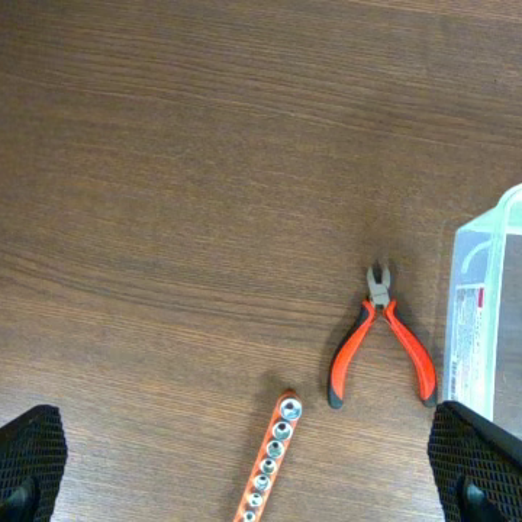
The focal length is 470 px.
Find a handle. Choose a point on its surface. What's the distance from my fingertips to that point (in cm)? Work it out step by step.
Where the fingertips would meet: at (246, 428), depth ≈ 9.5 cm
Handle: at (354, 338), depth ≈ 35.0 cm
Forward = object depth - fingertip depth = 35.0 - 9.5 = 25.5 cm
Right of the fingertips ≈ 7.7 cm
Down from the fingertips ≈ 2.3 cm
Straight-line distance = sqrt(forward^2 + right^2 + down^2) = sqrt(25.5^2 + 7.7^2 + 2.3^2) = 26.7 cm
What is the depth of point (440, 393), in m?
0.354
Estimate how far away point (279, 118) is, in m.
0.378
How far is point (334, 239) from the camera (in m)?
0.367
